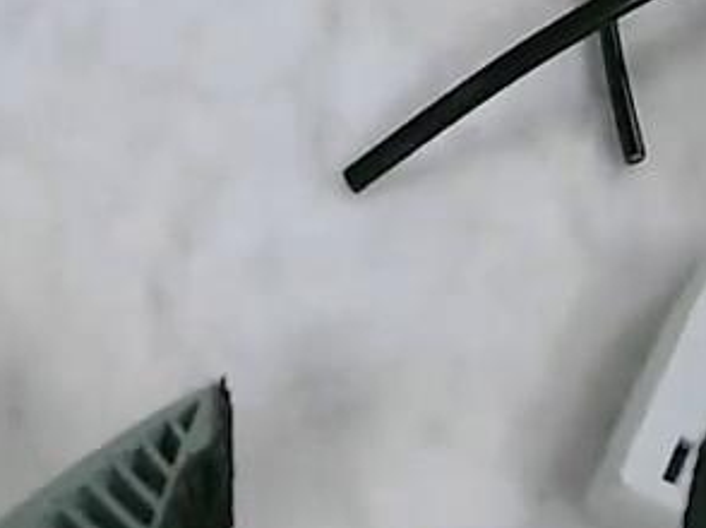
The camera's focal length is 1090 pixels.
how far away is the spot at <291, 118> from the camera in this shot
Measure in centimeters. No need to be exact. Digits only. 18
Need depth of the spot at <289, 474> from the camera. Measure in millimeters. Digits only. 162
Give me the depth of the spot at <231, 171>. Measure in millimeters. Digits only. 175
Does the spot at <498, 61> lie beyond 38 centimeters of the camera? no
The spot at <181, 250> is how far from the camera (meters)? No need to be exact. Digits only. 0.17
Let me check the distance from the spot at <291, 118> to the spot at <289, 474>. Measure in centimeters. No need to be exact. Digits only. 6
